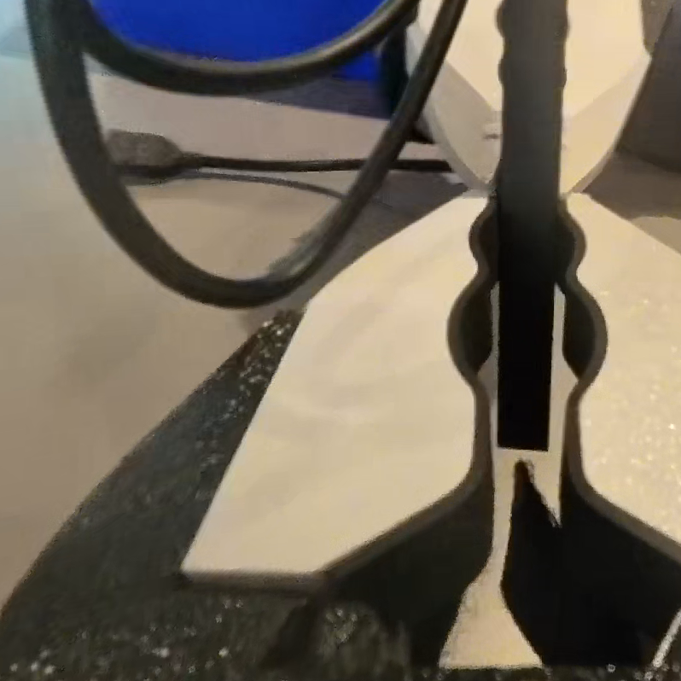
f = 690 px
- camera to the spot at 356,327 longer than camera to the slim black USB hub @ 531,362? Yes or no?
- No.
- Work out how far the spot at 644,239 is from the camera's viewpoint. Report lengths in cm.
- Approximately 10cm.
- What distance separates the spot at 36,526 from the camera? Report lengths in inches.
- The depth is 8in.
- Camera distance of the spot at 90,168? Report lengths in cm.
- The depth is 9cm.
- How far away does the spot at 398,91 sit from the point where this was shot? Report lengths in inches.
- 8in from the camera.
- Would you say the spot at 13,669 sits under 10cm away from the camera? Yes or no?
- Yes.
